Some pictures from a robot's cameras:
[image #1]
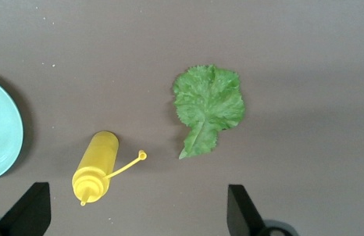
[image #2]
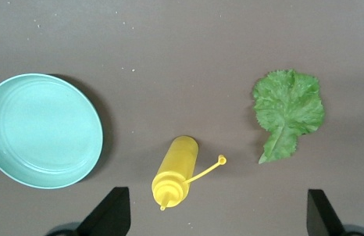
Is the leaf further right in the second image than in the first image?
yes
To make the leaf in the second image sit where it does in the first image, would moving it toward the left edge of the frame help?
yes
